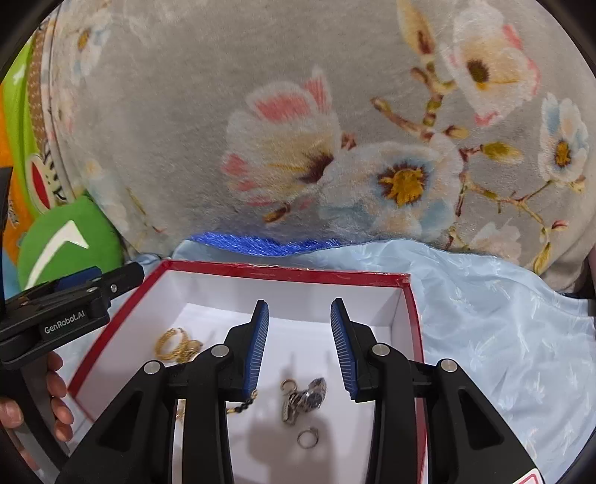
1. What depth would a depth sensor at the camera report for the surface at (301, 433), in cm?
17.5 centimetres.
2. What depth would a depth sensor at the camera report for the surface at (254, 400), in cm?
21.1 centimetres.
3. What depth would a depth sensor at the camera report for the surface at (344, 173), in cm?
29.3 centimetres.
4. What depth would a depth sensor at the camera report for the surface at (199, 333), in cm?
29.3 centimetres.
